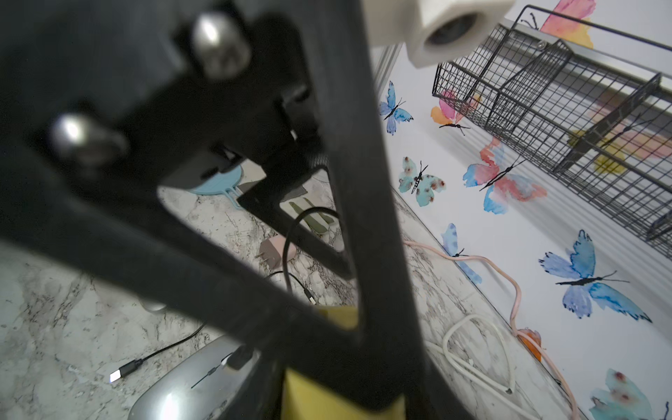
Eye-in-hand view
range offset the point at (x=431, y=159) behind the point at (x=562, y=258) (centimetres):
19
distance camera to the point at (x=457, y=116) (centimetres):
54
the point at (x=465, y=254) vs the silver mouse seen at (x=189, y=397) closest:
silver mouse seen at (x=189, y=397)
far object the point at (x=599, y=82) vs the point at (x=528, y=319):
point at (x=528, y=319)
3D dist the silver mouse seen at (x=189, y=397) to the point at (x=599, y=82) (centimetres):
64
